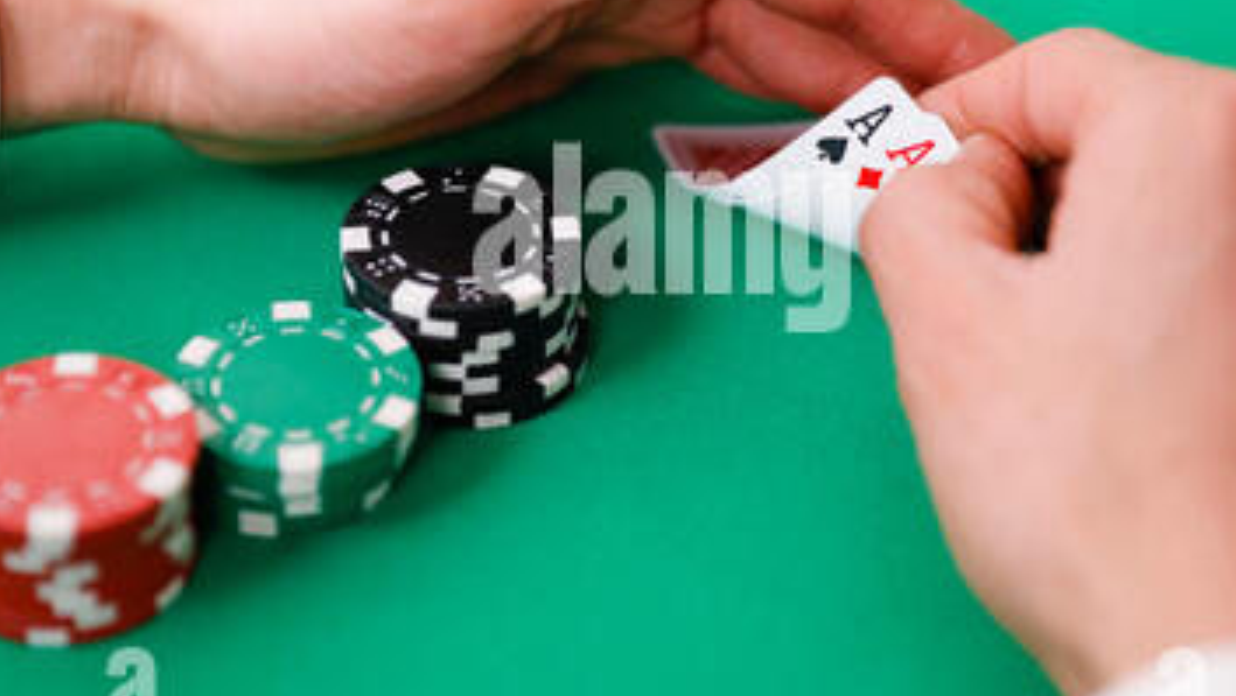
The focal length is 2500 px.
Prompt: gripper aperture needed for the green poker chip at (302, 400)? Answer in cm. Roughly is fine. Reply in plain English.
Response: Measured across, the green poker chip at (302, 400) comes to 4 centimeters.

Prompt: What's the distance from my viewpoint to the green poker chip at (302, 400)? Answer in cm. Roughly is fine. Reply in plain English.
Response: Measured from the camera, the green poker chip at (302, 400) is 39 centimeters away.

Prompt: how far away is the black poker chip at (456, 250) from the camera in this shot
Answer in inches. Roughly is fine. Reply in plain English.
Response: Looking through the camera, the black poker chip at (456, 250) is about 16 inches away.

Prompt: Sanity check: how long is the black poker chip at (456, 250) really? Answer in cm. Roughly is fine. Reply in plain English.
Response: The real-world length of the black poker chip at (456, 250) comes to approximately 4 centimeters.

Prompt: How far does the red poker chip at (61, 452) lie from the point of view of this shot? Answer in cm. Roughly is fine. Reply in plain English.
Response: Relative to the camera, the red poker chip at (61, 452) sits at a depth of 37 centimeters.

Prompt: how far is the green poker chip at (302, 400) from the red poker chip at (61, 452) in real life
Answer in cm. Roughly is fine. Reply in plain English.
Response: Measured point to point, the red poker chip at (61, 452) and the green poker chip at (302, 400) are 4 centimeters apart.

